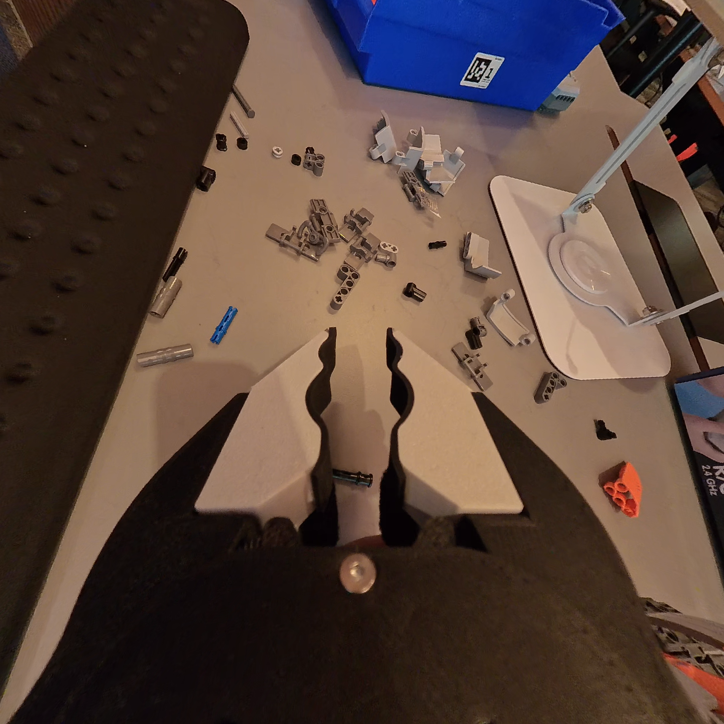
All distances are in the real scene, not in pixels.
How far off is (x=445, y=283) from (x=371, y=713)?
0.804 ft

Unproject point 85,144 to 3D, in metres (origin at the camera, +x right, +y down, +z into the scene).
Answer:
(-0.149, -0.117, 0.164)

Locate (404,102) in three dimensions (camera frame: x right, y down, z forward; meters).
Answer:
(0.044, -0.273, 0.319)

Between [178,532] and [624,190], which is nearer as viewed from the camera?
[178,532]

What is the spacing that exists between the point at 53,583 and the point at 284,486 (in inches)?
5.14

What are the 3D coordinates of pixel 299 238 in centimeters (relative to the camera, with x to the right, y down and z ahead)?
(-4.4, -8.7, 21.4)

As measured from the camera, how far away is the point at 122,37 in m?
0.198

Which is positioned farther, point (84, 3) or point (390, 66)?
point (390, 66)

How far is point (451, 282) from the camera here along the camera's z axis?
0.822 feet

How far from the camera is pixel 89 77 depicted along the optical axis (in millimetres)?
179

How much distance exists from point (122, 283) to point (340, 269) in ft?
0.399

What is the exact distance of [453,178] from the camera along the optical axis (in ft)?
0.971

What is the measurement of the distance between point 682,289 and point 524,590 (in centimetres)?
50.8

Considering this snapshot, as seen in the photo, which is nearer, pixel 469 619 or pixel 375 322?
pixel 469 619

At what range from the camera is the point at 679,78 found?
0.212 metres

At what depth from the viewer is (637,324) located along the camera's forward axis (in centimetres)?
29.4

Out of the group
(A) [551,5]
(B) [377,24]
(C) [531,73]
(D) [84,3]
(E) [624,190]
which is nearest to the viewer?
(D) [84,3]

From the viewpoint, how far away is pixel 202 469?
70mm

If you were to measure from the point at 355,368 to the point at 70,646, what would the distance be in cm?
16.0

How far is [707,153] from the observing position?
1.545 metres

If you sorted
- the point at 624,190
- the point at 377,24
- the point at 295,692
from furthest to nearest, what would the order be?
the point at 624,190
the point at 377,24
the point at 295,692

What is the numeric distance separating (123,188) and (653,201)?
2.057 feet

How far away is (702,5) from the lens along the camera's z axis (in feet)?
0.600
